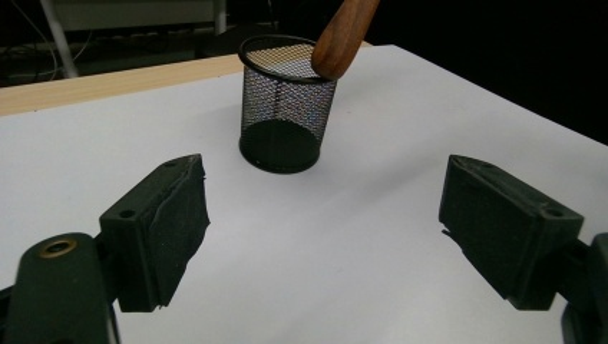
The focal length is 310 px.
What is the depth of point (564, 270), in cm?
6.8
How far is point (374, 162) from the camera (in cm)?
33.1
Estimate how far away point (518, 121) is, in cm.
46.2
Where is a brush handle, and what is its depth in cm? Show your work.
Location: (339, 43)
Edge pixels: (327, 27), (360, 43)
Size in the image = √((360 - 327)² + (43 - 27)²) = 37 px
Actual size ≈ 2.7 cm
Distance from the camera = focal length × actual size / size in the image = 310 × 2.7 / 37 = 22.6 cm
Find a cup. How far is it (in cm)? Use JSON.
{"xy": [287, 95], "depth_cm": 24.1}
